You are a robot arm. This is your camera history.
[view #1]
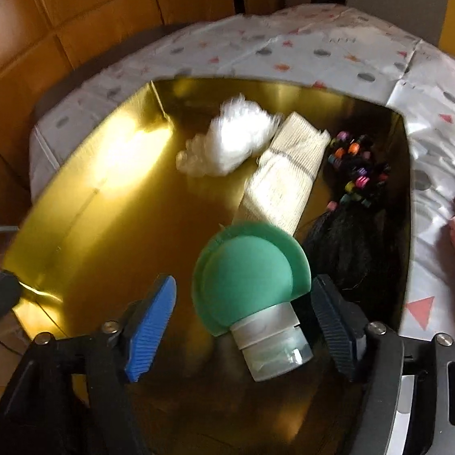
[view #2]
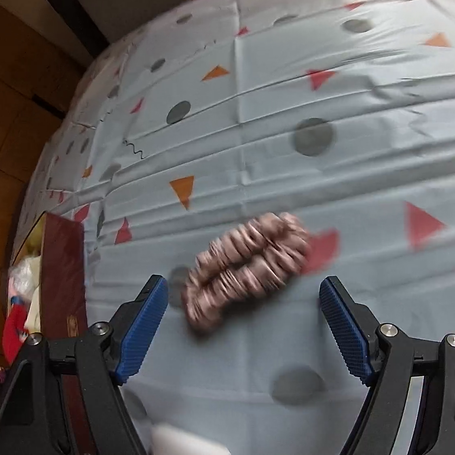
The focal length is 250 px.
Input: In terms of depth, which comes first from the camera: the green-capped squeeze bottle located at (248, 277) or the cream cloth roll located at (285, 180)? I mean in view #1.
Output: I'd say the green-capped squeeze bottle.
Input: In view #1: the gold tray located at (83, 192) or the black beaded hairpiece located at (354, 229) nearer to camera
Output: The black beaded hairpiece is closest.
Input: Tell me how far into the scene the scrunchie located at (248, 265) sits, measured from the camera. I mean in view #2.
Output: Maybe 0.130 metres.
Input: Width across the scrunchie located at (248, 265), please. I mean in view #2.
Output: Best guess: 0.041 metres.
